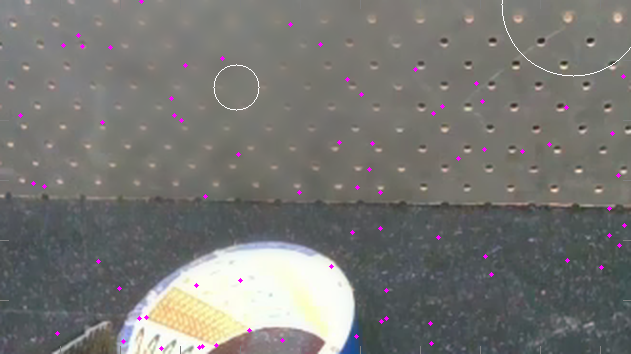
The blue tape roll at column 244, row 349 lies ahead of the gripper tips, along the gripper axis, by 13.7 centimetres.
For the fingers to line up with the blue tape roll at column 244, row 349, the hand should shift 8.0 centimetres left.
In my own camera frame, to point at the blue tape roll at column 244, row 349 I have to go down.
